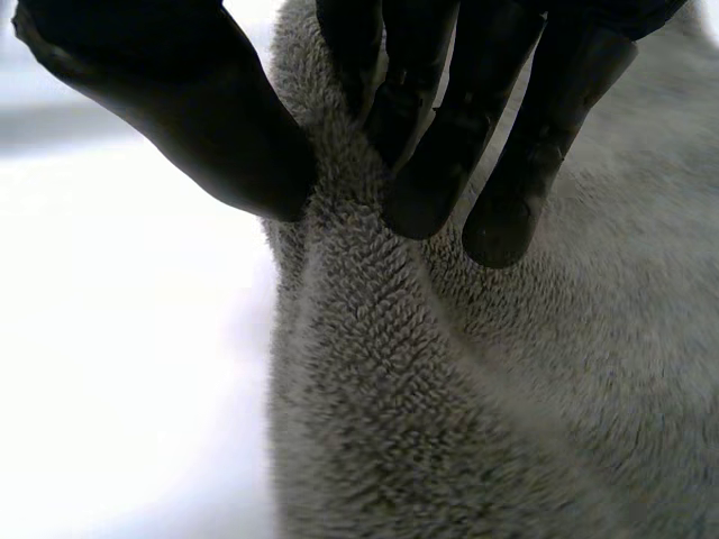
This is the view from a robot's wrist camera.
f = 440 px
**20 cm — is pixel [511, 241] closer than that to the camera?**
Yes

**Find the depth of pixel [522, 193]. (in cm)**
11.3 cm

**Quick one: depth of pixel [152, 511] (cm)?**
14.8 cm

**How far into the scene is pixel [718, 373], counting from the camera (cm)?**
15.6 cm

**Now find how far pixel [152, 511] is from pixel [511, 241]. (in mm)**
145 mm

